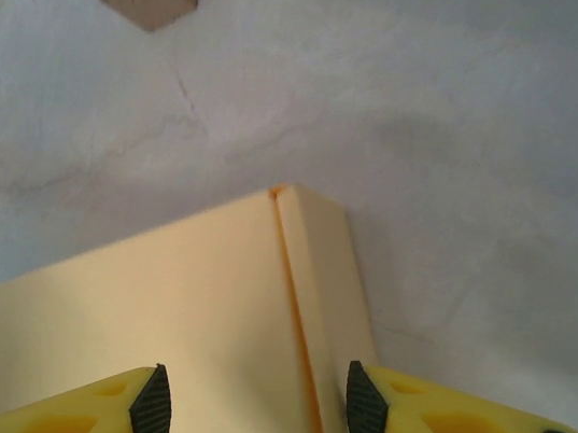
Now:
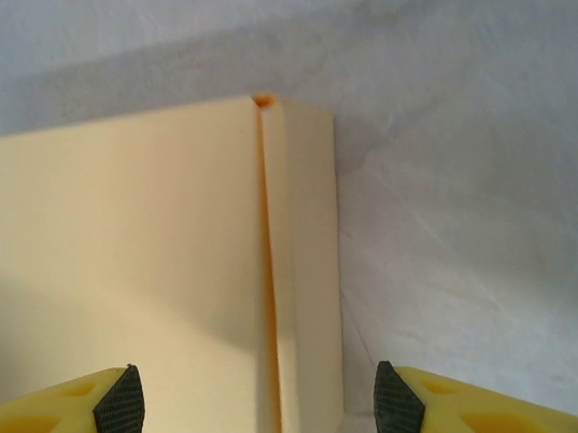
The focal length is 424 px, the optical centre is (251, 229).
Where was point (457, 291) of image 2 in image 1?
out of view
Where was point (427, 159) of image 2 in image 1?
out of view
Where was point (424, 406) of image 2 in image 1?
on the gripper
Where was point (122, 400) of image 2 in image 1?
on the gripper
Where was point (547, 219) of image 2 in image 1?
out of view
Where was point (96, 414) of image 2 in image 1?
on the gripper
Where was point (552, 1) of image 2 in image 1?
out of view
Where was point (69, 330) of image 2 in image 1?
out of view
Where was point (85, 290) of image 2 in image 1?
out of view
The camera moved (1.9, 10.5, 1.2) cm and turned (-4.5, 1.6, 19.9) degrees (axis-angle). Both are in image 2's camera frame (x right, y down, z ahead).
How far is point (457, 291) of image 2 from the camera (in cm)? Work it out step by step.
Match in image 1: out of view, so can't triangulate
Estimated depth ~ 12.1 cm
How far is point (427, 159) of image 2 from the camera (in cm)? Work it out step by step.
Match in image 1: out of view, so can't triangulate
Estimated depth ~ 12.0 cm
